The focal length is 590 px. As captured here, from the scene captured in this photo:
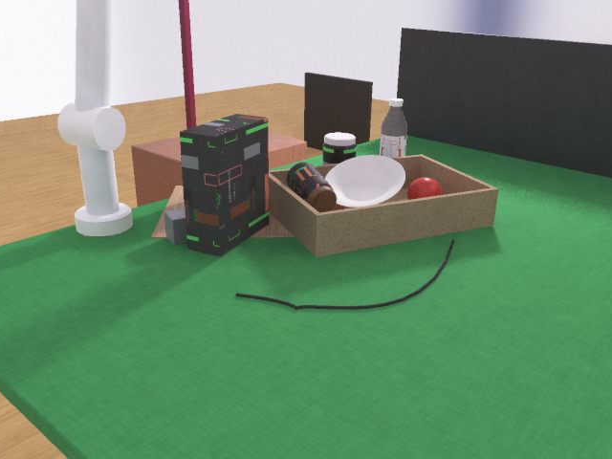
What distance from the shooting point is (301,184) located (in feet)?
3.57

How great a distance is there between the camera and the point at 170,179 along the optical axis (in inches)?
92.42

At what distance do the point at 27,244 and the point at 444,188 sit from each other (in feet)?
2.65

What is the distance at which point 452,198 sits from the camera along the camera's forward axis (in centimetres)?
106.7

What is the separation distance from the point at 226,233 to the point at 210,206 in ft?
0.19

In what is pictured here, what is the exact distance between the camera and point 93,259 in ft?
3.22

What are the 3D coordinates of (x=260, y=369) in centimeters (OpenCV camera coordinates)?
(-5.4, 16.7, 70.7)

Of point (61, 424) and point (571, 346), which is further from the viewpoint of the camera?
point (571, 346)

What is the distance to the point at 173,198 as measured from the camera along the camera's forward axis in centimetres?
125.0

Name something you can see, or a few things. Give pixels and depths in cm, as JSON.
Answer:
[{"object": "box", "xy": [225, 182], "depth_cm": 96.0}, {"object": "plate", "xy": [365, 180], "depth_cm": 117.7}, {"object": "jar", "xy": [312, 186], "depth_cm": 106.8}]

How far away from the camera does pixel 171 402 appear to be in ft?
2.14

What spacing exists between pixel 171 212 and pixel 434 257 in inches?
18.21

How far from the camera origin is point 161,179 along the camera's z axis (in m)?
2.39

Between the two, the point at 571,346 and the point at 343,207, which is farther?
the point at 343,207

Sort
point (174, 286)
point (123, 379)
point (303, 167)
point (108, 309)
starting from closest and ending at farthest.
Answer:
point (123, 379) < point (108, 309) < point (174, 286) < point (303, 167)

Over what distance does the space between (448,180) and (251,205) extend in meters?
0.44

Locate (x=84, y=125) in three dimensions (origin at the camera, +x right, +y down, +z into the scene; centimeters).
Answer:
(-36.4, -17.1, 99.1)

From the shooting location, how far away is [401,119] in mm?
1317
